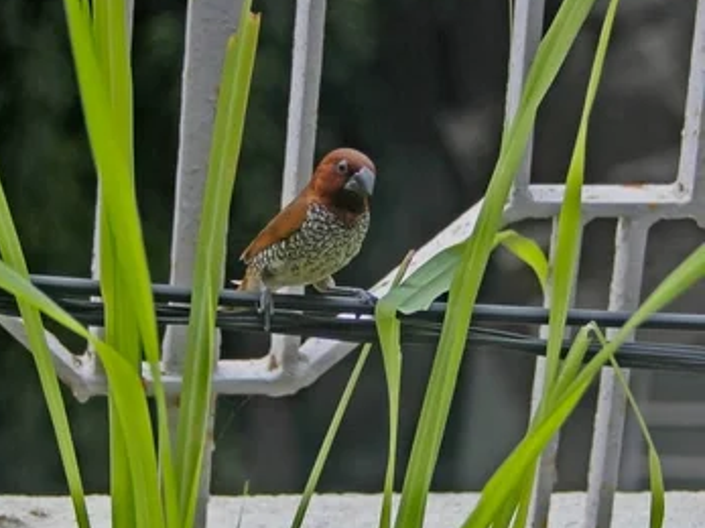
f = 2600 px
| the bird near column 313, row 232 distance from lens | 1.32 meters |
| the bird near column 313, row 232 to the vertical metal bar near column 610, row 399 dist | 0.20 meters |
